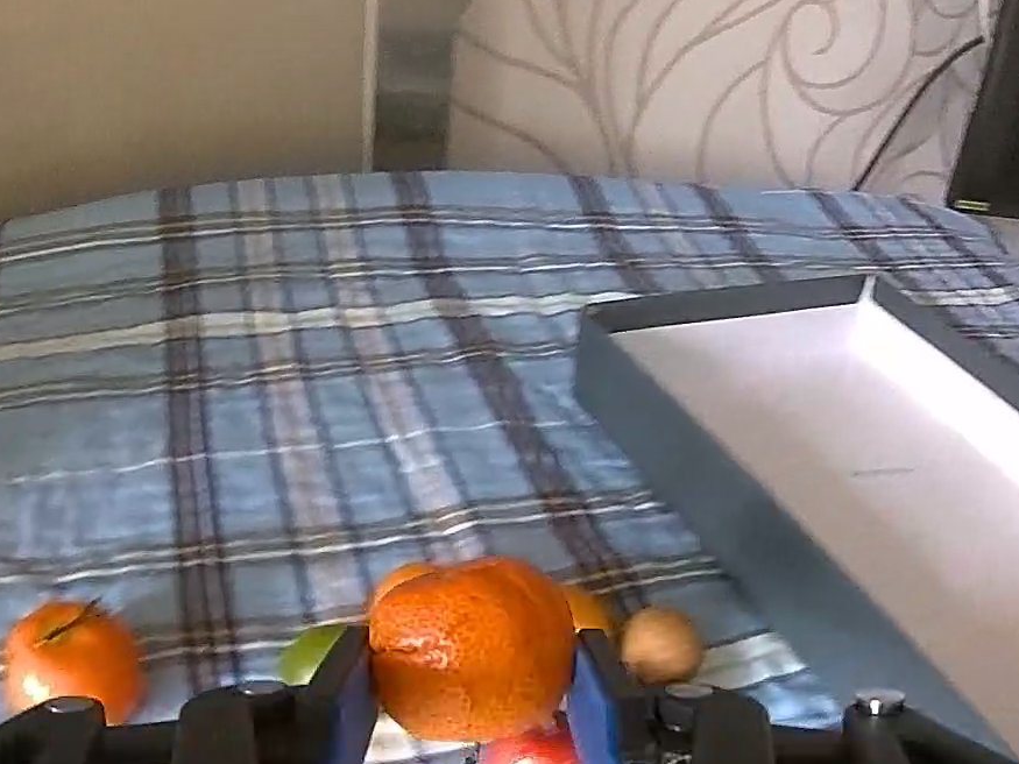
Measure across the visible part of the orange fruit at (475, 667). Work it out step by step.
True size ≈ 2.9 cm
Edges: (455, 567), (491, 740)
Size in pixels = sqrt((491 - 455)^2 + (740 - 567)^2) = 177 px
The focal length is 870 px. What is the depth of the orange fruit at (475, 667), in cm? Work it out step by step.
Depth = focal length * true size / size in pixels = 870 * 2.9 / 177 = 14.3 cm
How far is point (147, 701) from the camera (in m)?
0.23
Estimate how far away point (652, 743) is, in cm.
10.0
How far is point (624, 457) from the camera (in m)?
0.33
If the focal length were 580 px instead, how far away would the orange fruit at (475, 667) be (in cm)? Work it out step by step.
Depth = focal length * true size / size in pixels = 580 * 2.9 / 177 = 9.5 cm
